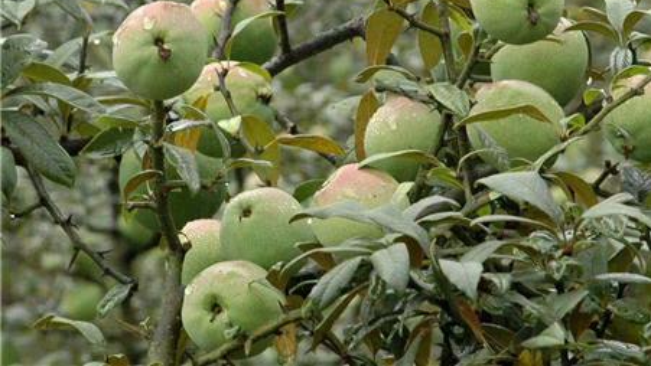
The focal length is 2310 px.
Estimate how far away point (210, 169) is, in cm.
157.0
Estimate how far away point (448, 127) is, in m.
1.47
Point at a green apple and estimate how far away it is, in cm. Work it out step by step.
Pixel: (179, 196)
Edge pixels: (119, 188), (225, 193)
Apparent span = sqrt((225 - 119)**2 + (193 - 188)**2) = 106 px
Actual span ~ 7.2 cm
Depth = focal length * actual span / apparent span = 2310 * 7.2 / 106 = 156.9 cm
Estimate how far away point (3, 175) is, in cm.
148.5
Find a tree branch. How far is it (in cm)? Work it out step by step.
Pixel: (71, 226)
Edge pixels: (18, 156), (132, 290)
Apparent span = sqrt((132 - 18)**2 + (290 - 156)**2) = 176 px
Actual span ~ 12.0 cm
Depth = focal length * actual span / apparent span = 2310 * 12.0 / 176 = 157.5 cm
